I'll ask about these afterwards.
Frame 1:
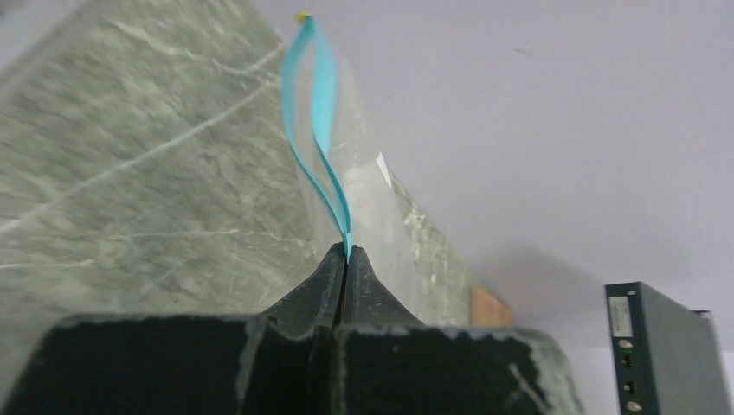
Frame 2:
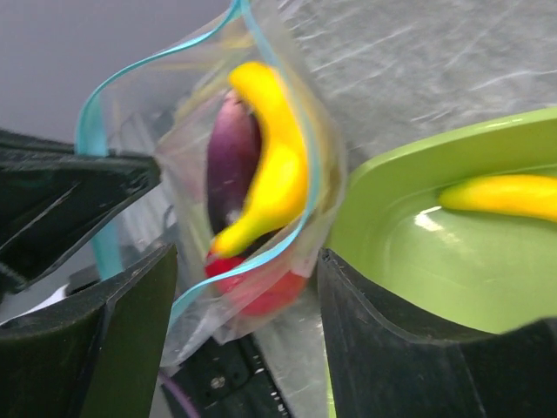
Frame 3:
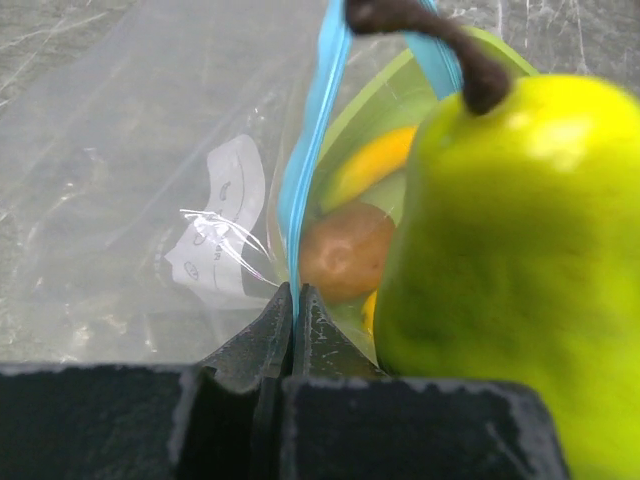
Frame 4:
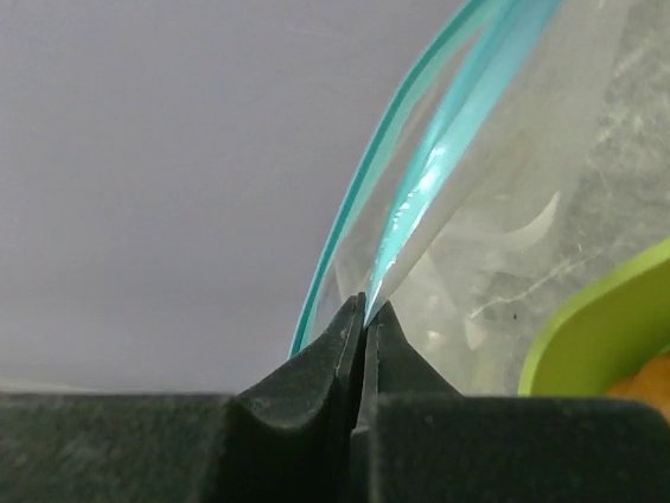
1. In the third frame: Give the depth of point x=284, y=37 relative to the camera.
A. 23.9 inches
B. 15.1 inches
B.
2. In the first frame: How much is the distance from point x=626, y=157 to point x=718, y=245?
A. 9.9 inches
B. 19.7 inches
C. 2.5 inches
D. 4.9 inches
A.
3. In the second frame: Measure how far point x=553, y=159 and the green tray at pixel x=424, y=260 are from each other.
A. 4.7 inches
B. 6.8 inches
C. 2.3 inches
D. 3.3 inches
A.
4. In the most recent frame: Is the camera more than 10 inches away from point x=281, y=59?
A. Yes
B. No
A.
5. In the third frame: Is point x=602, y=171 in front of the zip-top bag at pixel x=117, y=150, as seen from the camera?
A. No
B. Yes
B.
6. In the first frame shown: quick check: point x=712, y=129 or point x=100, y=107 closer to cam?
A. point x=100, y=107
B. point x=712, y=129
A.
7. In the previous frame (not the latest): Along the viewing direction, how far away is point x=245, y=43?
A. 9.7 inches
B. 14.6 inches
B.
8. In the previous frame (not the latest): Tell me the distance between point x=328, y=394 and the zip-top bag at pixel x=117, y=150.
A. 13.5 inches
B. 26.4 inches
A.
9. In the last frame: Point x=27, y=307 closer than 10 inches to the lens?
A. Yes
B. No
B.
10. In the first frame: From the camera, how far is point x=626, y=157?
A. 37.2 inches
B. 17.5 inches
B.
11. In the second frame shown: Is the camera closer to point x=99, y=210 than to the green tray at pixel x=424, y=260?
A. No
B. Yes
B.
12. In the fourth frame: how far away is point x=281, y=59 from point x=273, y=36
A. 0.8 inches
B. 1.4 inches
A.
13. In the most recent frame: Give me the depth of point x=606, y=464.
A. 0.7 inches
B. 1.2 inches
B.
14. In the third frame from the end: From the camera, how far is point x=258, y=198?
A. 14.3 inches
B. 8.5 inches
B.
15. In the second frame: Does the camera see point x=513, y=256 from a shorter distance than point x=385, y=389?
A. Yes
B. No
B.
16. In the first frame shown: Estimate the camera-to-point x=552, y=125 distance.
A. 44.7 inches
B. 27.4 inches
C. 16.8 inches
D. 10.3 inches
C.
